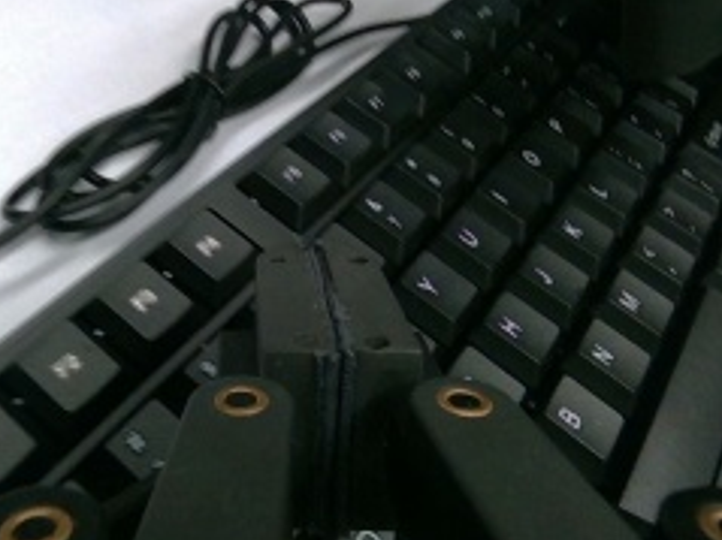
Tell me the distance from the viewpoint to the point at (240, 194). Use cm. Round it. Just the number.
15
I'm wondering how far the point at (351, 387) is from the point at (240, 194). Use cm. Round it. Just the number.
8
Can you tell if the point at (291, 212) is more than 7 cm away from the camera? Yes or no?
yes
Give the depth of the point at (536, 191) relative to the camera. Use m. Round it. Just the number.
0.18
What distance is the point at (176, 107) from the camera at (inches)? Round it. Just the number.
7
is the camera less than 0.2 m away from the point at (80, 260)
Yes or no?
yes
